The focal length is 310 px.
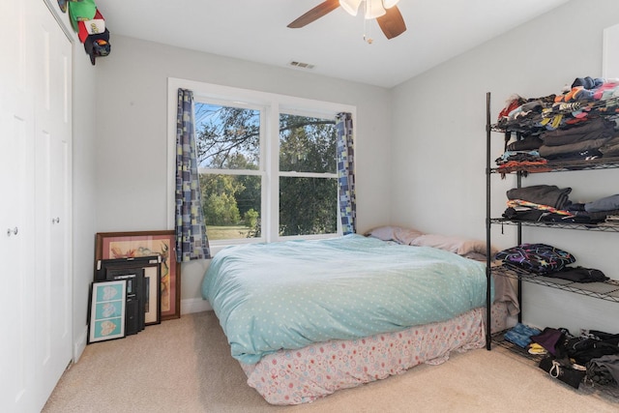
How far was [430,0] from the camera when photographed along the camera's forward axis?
7.59 ft

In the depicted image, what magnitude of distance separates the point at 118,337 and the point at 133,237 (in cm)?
86

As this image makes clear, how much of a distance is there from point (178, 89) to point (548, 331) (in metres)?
3.73

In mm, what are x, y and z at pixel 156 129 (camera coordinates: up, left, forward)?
(750, 1486, 3012)

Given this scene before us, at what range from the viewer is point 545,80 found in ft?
8.09

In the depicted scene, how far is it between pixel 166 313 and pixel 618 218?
11.3 feet

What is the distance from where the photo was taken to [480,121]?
297cm

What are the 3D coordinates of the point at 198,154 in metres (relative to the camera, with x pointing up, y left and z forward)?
(0.56, 1.19, 3.33)

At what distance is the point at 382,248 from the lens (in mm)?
3068

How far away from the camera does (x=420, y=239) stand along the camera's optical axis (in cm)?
321

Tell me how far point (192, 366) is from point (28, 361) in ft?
3.02

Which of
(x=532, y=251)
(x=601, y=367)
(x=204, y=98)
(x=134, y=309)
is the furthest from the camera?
(x=204, y=98)

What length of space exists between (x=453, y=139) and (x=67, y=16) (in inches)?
133

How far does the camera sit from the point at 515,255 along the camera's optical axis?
7.27 feet

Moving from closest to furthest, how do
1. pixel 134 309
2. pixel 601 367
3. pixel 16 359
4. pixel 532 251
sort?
1. pixel 16 359
2. pixel 601 367
3. pixel 532 251
4. pixel 134 309

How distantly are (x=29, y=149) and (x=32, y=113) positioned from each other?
7.1 inches

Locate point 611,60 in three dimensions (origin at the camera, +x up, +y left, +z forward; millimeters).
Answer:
(972, -2012, 2068)

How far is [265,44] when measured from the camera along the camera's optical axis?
3.03 m

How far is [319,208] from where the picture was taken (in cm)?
398

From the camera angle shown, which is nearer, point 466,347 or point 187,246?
point 466,347

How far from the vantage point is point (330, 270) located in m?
2.17

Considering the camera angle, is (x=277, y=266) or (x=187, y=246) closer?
(x=277, y=266)

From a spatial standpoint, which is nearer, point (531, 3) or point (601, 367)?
point (601, 367)
